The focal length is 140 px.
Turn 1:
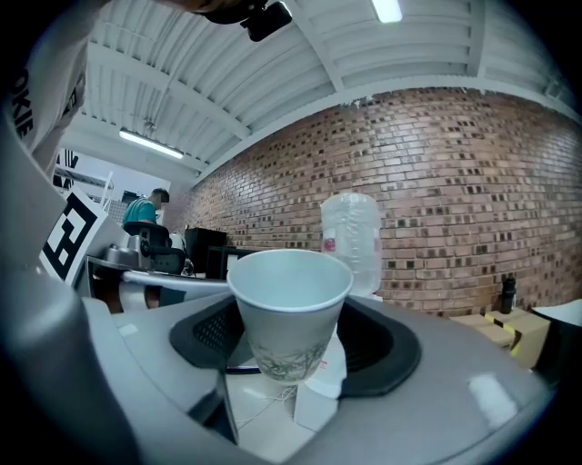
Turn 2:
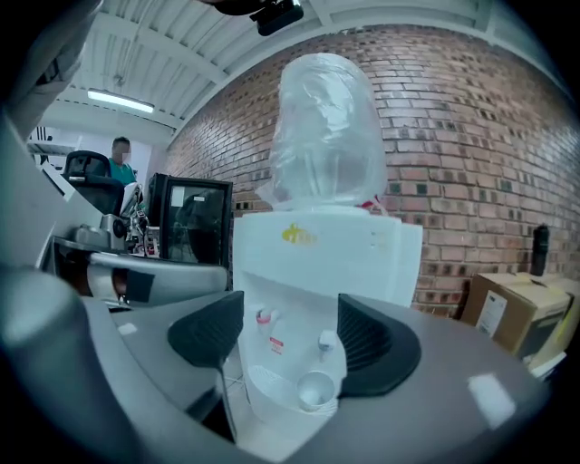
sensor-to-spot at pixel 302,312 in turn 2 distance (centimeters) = 21.4
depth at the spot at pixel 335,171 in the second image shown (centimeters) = 21.5
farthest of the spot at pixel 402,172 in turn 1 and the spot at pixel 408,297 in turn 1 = spot at pixel 402,172 in turn 1
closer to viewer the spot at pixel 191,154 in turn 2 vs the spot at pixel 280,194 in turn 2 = spot at pixel 280,194 in turn 2
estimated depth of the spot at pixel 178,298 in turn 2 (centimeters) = 7.2
